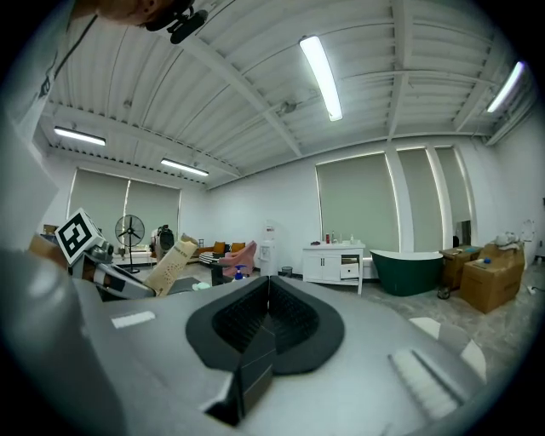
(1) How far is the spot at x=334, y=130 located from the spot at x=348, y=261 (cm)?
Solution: Approximately 240.7 cm
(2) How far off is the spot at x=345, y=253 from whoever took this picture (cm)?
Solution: Approximately 181.7 cm
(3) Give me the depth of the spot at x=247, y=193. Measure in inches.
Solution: Approximately 147.4 in
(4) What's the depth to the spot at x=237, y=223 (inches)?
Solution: Approximately 150.6 in
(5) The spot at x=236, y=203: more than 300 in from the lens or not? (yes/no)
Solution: No
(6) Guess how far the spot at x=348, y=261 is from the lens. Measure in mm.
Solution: Approximately 1849 mm
